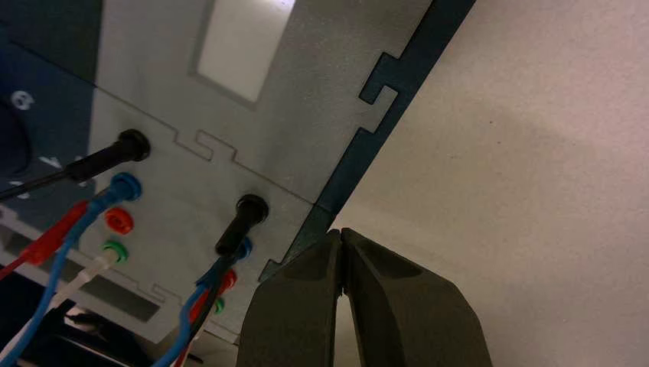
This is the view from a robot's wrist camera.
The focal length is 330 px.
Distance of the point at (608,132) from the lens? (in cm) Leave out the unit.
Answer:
17.4
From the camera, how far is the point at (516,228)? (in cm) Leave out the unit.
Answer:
20.9
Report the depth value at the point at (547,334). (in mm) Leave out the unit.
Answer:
240
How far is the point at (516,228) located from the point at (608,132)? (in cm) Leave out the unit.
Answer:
7.2
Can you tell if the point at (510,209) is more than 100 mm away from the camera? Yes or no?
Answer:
yes
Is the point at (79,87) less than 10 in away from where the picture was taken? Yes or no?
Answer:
yes
